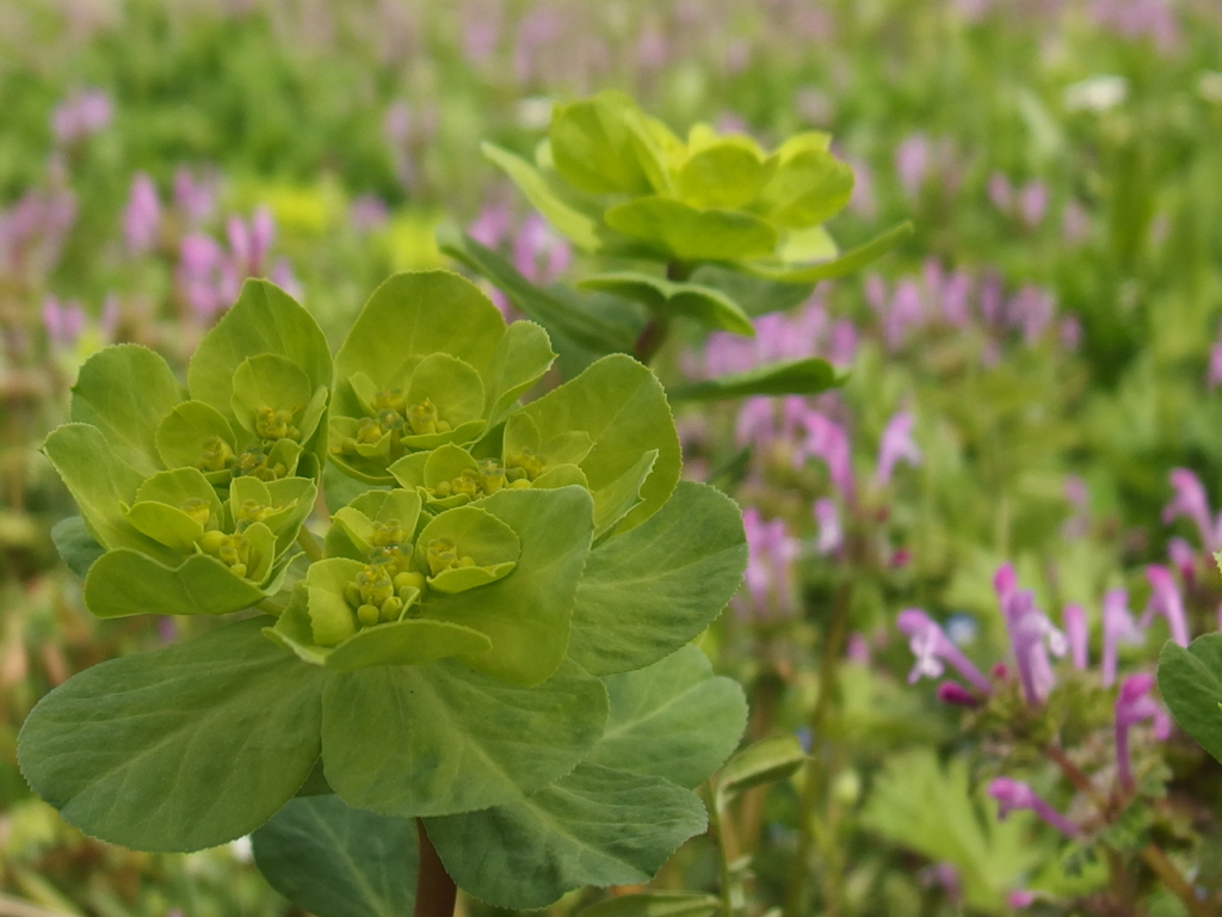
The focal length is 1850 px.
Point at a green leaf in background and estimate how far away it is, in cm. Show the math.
Pixel: (176, 743)
Edges: (28, 776), (318, 708)
Apparent size = √((318 − 28)² + (776 − 708)²) = 298 px
Real size ≈ 2.3 cm
Distance = focal length × real size ÷ apparent size = 1850 × 2.3 ÷ 298 = 14.3 cm
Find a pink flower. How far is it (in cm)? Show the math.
Pixel: (1029, 638)
Edges: (1006, 564), (1047, 699)
Apparent size = √((1047 − 1006)² + (699 − 564)²) = 141 px
Real size ≈ 1.6 cm
Distance = focal length × real size ÷ apparent size = 1850 × 1.6 ÷ 141 = 21.0 cm
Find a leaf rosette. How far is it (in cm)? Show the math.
Pixel: (690, 202)
Edges: (485, 151), (895, 242)
Apparent size = √((895 − 485)² + (242 − 151)²) = 420 px
Real size ≈ 4.1 cm
Distance = focal length × real size ÷ apparent size = 1850 × 4.1 ÷ 420 = 18.1 cm
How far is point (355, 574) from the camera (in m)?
0.143
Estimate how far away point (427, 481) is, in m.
0.147
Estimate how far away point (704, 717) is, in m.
0.168
